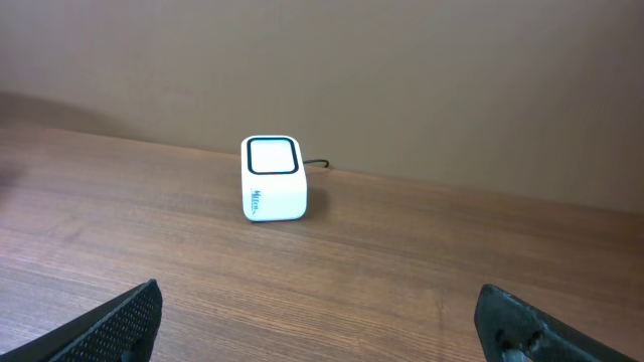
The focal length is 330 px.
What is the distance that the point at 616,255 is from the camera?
441 mm

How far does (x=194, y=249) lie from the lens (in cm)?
39.5

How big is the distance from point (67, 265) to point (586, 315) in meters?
0.56

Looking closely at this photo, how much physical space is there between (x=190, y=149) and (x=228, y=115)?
4.68 inches

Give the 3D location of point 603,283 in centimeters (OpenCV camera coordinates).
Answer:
(34.1, 12.4, 38.8)

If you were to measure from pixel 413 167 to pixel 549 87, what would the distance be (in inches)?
9.68

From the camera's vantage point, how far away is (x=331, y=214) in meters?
0.49

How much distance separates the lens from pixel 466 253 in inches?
16.67

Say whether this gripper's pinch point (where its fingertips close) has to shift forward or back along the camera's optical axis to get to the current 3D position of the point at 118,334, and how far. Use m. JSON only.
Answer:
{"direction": "back", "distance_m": 0.020}

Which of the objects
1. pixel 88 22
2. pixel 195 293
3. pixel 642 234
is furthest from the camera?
pixel 88 22

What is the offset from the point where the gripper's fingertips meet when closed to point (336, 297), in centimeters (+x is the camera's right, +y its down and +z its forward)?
(1.9, 8.8, 24.7)

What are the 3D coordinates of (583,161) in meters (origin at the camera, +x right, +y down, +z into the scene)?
(0.443, -0.031, 0.542)

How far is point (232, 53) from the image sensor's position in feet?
1.96

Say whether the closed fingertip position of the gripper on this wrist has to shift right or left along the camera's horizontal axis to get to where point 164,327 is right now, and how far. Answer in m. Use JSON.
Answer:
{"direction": "left", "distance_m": 0.140}

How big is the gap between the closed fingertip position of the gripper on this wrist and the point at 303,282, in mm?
276

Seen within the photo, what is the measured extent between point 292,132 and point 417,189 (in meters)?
0.26

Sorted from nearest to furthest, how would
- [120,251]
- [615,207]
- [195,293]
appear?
[195,293] < [120,251] < [615,207]

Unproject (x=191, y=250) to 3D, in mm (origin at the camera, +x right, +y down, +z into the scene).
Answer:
(-154, 86, 395)

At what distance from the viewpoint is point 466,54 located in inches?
20.25

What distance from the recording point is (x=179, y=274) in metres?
0.36

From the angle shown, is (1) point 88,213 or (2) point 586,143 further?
(2) point 586,143

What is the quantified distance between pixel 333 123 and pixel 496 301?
54.5 centimetres

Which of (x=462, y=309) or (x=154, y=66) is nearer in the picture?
(x=462, y=309)

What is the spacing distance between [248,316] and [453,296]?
0.22 metres

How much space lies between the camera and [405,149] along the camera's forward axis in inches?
23.71

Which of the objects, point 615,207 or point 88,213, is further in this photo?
point 615,207

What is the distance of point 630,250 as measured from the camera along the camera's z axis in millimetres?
453
